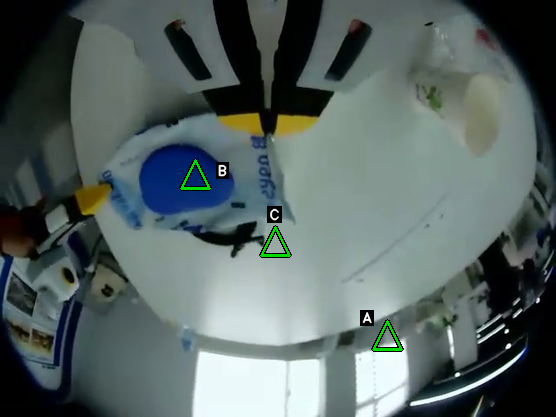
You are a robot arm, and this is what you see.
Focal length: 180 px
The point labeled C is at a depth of 0.27 m.
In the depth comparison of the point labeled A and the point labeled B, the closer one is the point labeled B.
